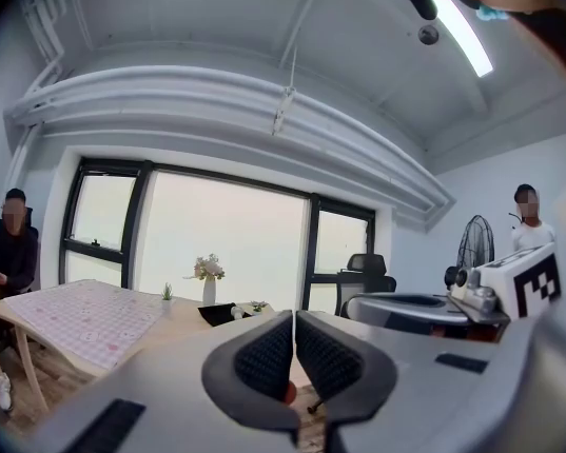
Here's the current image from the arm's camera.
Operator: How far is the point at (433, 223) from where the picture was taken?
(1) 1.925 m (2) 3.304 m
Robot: (1)
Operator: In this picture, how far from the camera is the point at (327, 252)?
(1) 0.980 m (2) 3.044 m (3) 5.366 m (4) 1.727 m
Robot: (4)
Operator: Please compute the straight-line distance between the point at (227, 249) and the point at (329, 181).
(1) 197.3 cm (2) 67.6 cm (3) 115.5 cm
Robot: (3)
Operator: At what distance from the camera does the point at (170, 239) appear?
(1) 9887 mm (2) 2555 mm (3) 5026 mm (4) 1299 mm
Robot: (4)
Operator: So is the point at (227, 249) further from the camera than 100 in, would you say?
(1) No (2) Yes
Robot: (1)
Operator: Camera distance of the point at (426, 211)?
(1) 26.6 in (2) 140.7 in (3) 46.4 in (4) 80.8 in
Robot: (4)
